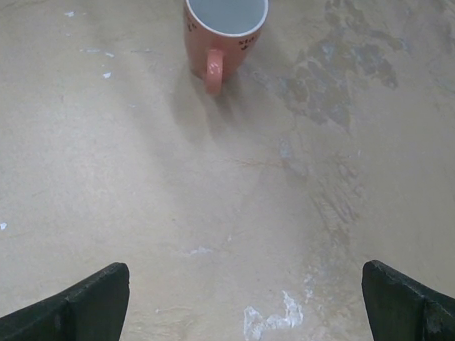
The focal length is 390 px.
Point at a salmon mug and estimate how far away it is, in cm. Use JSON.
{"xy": [226, 12], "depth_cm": 34.5}
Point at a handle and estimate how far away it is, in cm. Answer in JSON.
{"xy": [215, 56], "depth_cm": 31.8}
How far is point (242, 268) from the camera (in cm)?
36.0
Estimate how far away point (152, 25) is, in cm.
39.0
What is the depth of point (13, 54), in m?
0.352
